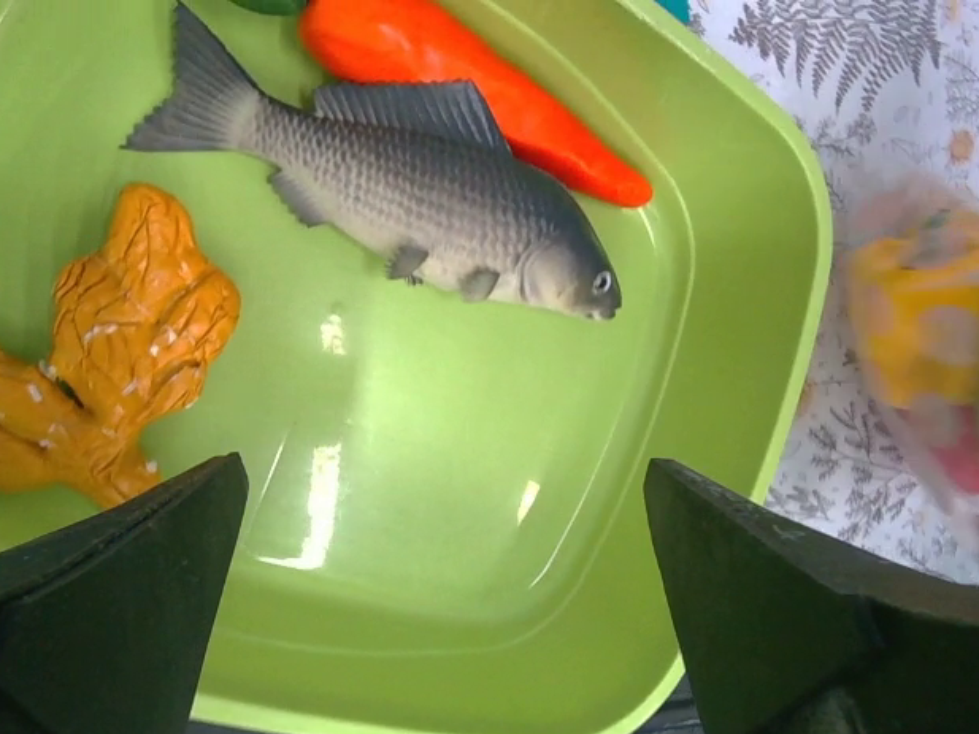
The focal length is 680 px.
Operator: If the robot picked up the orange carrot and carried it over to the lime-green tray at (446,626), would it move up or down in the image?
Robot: Down
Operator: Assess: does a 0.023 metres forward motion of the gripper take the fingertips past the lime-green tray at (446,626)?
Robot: No
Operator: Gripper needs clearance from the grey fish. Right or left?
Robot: Right
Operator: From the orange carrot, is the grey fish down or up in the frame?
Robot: Down
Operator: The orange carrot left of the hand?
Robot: Yes
